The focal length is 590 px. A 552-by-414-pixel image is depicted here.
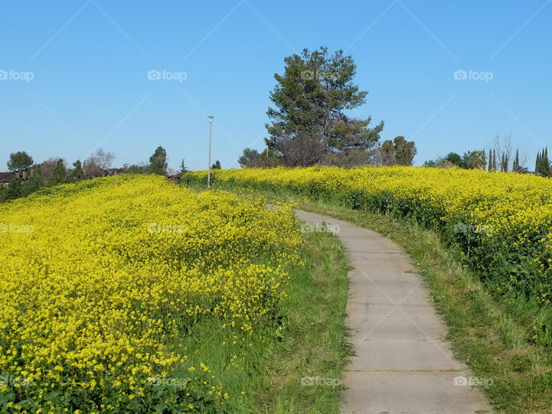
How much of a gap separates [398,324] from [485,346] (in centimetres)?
144

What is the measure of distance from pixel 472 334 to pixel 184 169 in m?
57.3

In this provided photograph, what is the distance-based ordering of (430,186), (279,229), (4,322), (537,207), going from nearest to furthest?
(4,322)
(537,207)
(279,229)
(430,186)

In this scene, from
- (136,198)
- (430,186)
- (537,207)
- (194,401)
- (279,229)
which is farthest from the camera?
(136,198)

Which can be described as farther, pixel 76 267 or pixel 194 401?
pixel 76 267

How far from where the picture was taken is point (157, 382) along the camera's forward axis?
6139mm

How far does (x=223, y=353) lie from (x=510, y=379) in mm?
3731

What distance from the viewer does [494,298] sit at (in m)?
10.2

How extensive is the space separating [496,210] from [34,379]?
1000 cm

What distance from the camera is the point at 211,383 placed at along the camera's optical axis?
7121mm

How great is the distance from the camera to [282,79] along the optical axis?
61.9m

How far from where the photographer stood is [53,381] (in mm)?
6279

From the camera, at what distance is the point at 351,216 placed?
2050 cm

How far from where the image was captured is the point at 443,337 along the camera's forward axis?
8.81 m

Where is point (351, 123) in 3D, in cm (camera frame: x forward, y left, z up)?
(6134, -789, 868)

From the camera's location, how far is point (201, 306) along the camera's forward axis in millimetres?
9540

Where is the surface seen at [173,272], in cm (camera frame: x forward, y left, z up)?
(1087, 186, -120)

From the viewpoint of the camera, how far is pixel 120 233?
15.3m

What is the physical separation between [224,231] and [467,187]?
786 cm

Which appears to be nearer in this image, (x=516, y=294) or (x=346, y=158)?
(x=516, y=294)

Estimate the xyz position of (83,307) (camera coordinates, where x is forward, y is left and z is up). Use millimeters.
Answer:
(8911, 2844, -1481)

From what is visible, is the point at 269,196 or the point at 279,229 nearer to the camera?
the point at 279,229

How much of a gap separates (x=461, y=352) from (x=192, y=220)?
8962mm
